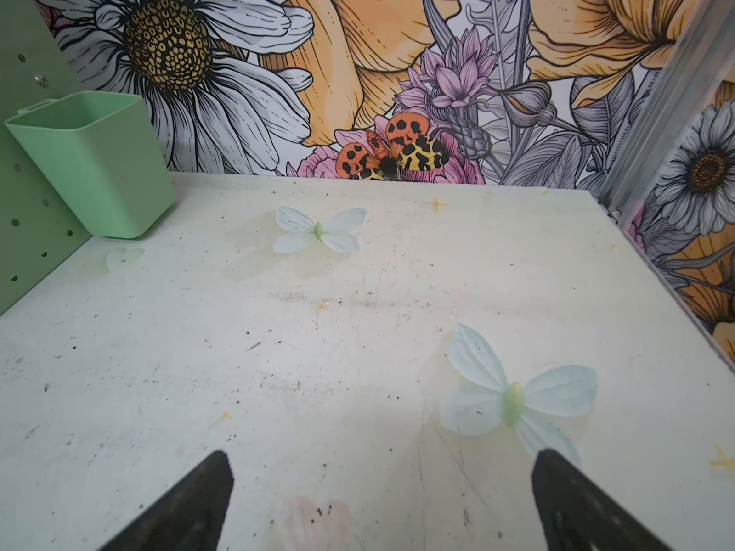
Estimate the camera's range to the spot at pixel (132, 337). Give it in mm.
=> about 245 millimetres
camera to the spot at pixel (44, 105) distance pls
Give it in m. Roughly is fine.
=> about 0.28 metres
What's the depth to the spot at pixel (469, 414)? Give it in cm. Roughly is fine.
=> about 19 centimetres
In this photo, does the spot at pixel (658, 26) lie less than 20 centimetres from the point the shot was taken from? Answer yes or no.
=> no
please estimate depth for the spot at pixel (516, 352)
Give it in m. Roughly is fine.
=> about 0.23 metres
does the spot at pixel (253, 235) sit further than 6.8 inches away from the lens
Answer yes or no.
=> yes
